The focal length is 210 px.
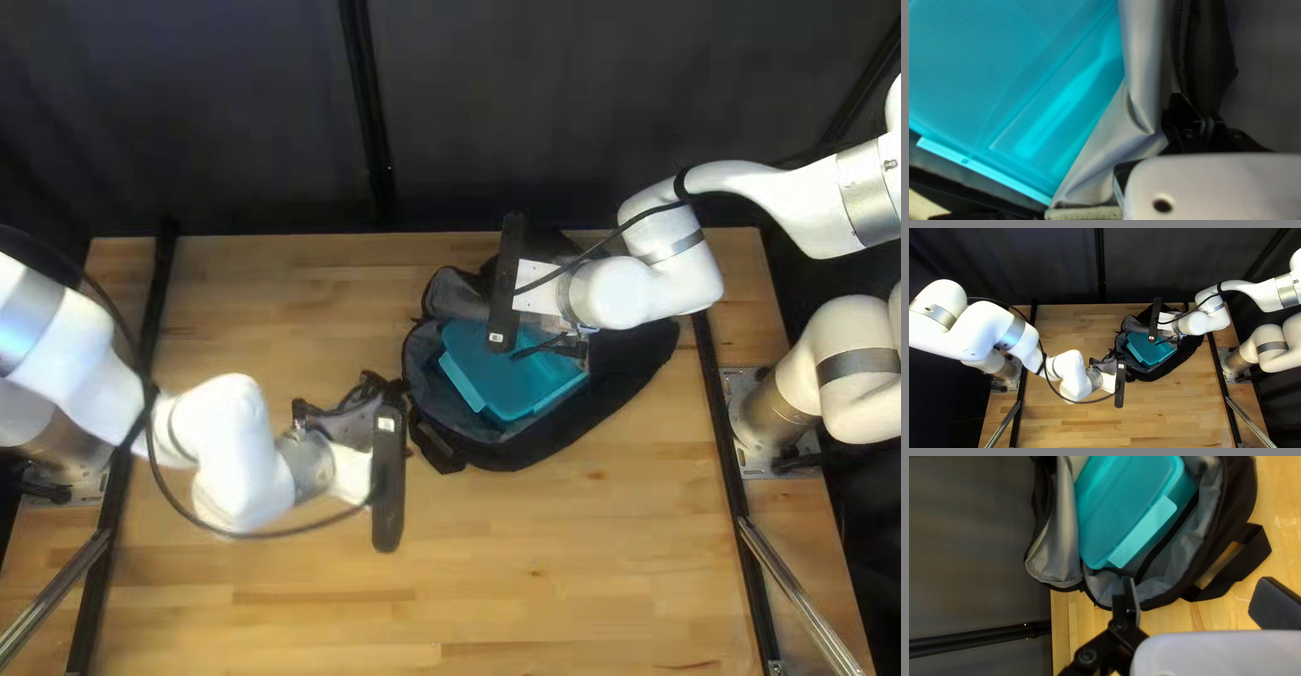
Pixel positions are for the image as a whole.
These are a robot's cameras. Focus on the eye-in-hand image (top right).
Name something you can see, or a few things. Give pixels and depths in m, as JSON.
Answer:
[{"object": "lunch box", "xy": [990, 69], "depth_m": 0.124}]

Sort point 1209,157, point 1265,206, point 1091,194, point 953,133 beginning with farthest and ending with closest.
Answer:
1. point 1091,194
2. point 953,133
3. point 1209,157
4. point 1265,206

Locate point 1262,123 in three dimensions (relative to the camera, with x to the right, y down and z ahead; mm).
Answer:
(349, 38, 463)

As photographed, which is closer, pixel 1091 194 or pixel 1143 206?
pixel 1143 206

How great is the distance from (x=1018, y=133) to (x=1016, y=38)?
60mm

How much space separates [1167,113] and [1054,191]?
0.101 m

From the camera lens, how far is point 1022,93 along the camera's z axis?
13.5 centimetres

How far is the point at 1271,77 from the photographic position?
0.429m

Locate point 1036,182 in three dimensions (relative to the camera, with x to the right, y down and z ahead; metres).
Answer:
(-0.046, 0.055, 0.153)

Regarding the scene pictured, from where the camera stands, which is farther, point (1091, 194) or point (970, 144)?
point (1091, 194)

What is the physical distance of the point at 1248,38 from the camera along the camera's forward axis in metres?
0.441

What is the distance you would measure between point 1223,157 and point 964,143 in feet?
0.451

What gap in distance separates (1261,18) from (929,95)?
53.0 centimetres

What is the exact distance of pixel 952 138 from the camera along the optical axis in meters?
0.124

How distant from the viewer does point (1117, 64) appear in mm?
158

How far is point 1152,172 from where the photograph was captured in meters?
0.083

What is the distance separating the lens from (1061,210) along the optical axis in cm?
15.2

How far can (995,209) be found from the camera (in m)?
0.155
